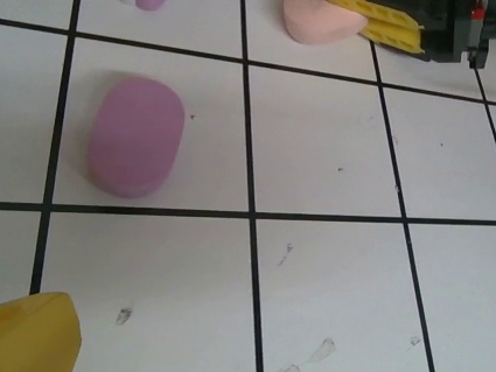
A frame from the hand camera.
Suppose you stand behind the camera facing the same way. Which shoulder, left or right, is the purple case at (137, 138) closer to? left
To put the purple case at (137, 138) dead centre, is aiming the camera a bit more to the right the correct fix? no
